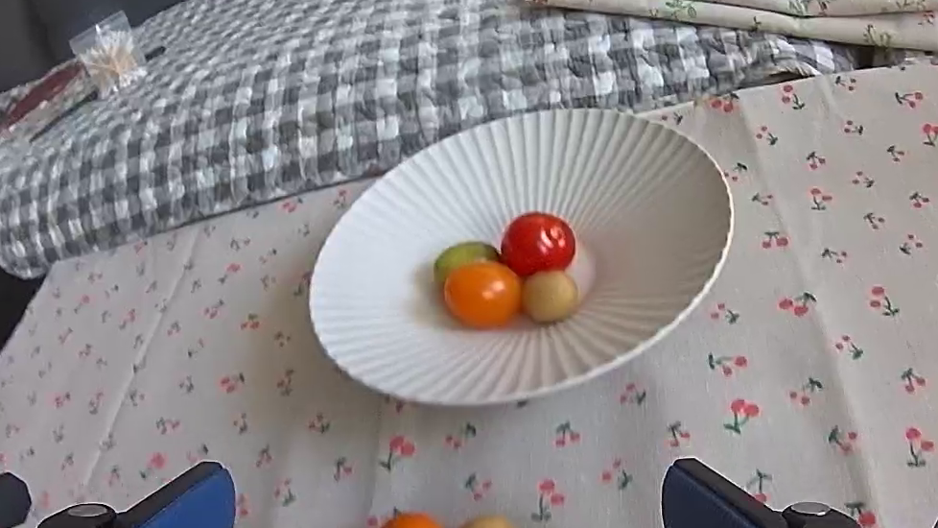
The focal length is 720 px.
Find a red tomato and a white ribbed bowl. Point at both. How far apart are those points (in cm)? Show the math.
Red tomato: at (536, 242), depth ~ 34.3 cm
White ribbed bowl: at (643, 199), depth ~ 36.0 cm
Gap across the image ~ 6.3 cm
Depth gap = 36.0 - 34.3 = 1.7 cm
Distance = sqrt(gap across the image**2 + depth gap**2) = sqrt(6.3**2 + 1.7**2) = 6.5 cm
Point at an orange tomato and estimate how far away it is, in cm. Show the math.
Pixel: (483, 294)
Opposite edges: (443, 295), (521, 295)
Apparent size = 521 - 443 = 78 px
Physical size ~ 3.7 cm
Depth = focal length * physical size / apparent size = 720 * 3.7 / 78 = 34.2 cm
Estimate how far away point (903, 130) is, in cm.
34.5
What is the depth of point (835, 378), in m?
0.270
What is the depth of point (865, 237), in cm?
31.5
